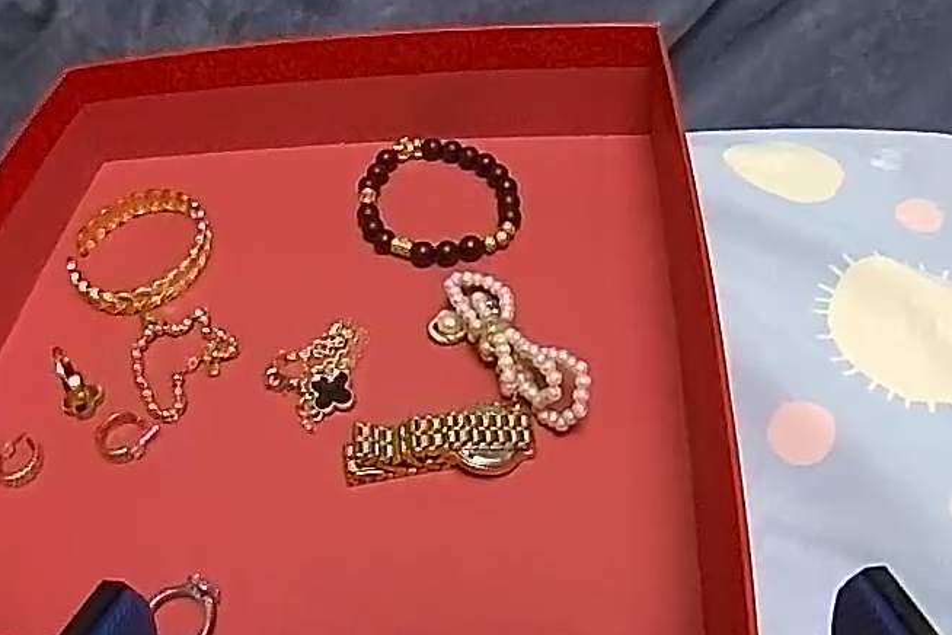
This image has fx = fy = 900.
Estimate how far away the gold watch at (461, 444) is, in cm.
24.6
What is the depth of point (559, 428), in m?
0.249
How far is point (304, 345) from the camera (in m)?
0.281
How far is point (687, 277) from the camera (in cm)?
24.7
